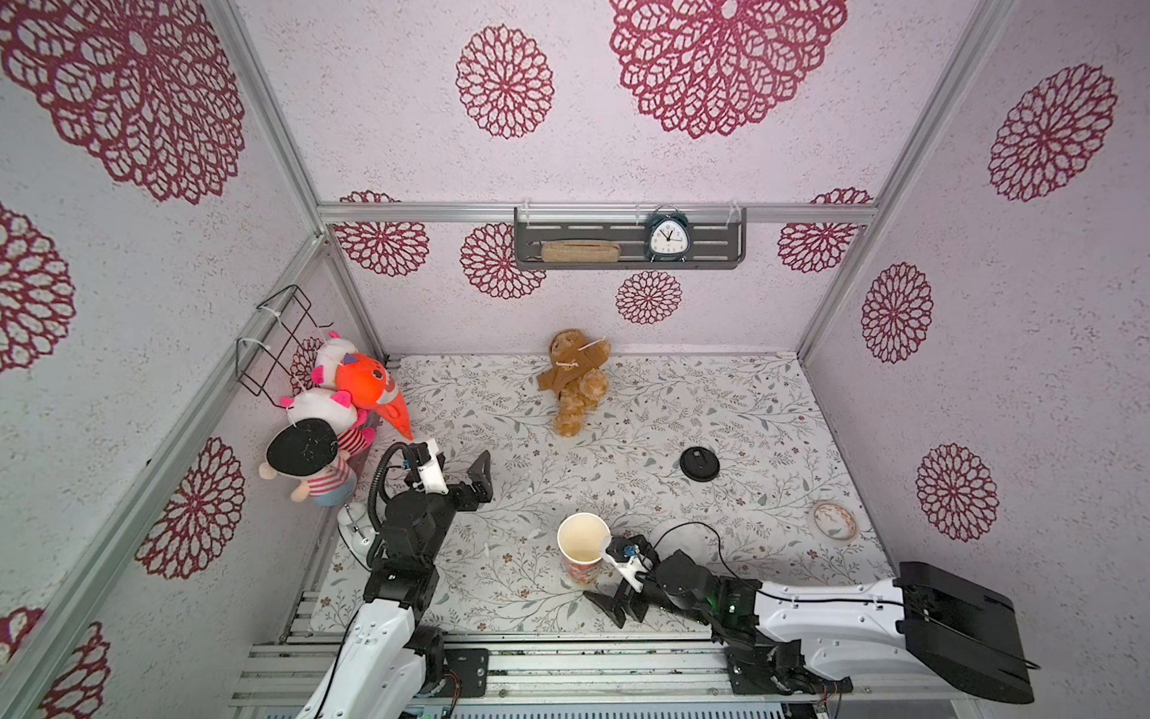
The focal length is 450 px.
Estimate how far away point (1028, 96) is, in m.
0.666
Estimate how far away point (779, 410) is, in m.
1.123
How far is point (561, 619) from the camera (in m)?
0.815
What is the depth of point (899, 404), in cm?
93.4
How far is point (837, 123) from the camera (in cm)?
83.5
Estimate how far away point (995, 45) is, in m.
0.712
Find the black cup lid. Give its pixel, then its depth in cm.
(699, 464), 100.7 cm
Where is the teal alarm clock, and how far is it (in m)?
(668, 238), 0.916 m
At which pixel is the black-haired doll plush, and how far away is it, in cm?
(311, 450), 78.4 cm
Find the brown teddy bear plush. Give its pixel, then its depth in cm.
(575, 371), 109.1 cm
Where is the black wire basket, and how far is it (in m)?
(265, 360), 0.768 m
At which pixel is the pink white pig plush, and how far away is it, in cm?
(322, 401), 85.8 cm
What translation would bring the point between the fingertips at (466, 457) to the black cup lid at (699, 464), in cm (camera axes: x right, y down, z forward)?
47.8, 4.2, 20.1
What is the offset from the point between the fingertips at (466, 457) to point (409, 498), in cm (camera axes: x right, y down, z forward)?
-3.5, 3.2, -18.4
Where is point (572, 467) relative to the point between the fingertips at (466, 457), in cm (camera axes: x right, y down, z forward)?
19.1, 5.1, 21.0
